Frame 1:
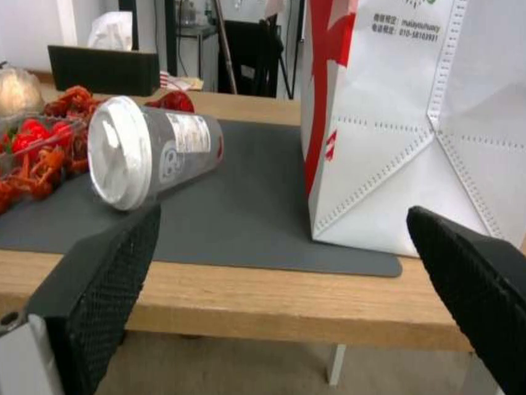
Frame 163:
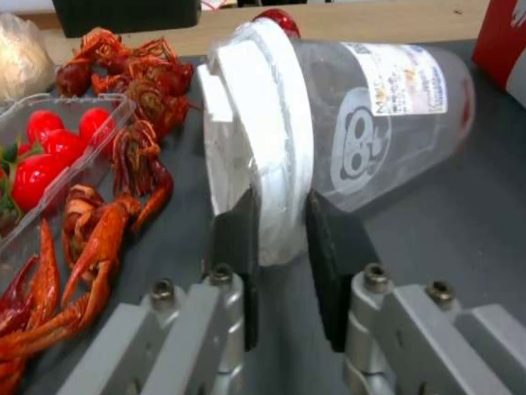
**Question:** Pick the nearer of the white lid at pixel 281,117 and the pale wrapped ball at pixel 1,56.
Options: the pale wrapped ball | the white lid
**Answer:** the white lid

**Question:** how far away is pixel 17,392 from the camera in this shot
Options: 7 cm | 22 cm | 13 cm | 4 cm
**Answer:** 13 cm

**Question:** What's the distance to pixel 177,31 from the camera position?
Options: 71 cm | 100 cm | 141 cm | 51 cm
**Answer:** 51 cm

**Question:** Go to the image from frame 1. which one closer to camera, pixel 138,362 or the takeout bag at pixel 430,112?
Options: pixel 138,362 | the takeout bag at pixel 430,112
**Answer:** the takeout bag at pixel 430,112

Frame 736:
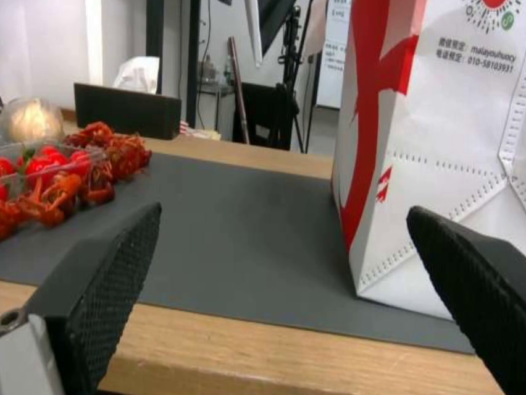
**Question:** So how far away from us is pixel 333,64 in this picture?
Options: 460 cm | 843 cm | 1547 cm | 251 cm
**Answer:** 251 cm

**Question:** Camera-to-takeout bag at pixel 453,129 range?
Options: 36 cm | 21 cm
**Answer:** 21 cm

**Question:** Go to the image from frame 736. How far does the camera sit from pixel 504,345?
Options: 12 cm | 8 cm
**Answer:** 8 cm

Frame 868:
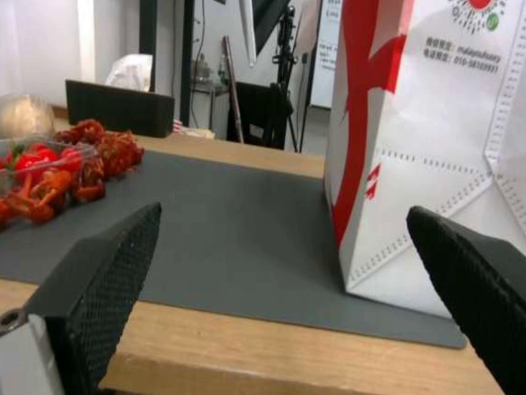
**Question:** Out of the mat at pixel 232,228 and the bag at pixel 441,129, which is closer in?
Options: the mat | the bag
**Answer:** the bag

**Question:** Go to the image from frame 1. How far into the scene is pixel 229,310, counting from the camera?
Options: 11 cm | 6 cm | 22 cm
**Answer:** 22 cm

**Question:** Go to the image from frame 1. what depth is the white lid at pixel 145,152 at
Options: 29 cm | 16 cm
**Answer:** 29 cm

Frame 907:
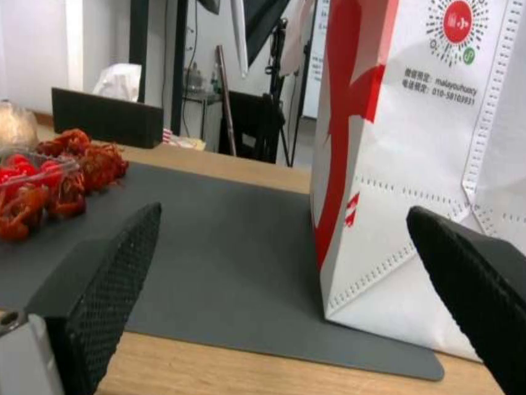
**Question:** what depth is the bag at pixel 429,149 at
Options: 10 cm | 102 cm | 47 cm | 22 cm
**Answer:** 22 cm

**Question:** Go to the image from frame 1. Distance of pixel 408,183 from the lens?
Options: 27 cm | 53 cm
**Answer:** 27 cm

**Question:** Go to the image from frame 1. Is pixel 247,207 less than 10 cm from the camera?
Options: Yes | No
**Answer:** No

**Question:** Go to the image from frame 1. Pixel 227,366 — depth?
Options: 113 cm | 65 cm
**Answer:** 113 cm

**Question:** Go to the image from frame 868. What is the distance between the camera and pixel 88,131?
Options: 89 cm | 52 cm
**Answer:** 52 cm

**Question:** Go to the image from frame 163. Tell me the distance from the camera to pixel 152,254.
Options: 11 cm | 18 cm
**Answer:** 18 cm

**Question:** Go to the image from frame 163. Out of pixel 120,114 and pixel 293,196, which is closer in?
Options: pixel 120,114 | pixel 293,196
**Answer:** pixel 293,196

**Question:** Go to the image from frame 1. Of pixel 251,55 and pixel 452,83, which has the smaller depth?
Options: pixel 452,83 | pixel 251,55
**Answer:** pixel 452,83

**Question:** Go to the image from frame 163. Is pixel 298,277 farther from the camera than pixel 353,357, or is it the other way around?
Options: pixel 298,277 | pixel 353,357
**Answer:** pixel 298,277

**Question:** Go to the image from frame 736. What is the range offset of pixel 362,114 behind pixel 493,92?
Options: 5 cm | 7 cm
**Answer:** 7 cm

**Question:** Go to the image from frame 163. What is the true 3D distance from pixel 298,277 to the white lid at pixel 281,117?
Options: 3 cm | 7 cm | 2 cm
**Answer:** 7 cm

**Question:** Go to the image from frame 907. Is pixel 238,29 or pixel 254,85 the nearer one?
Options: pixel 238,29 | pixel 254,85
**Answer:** pixel 238,29

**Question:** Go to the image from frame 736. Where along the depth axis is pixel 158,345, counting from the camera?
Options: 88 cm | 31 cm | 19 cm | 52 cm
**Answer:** 19 cm

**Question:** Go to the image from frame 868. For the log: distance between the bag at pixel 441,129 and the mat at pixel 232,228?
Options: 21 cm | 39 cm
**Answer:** 21 cm

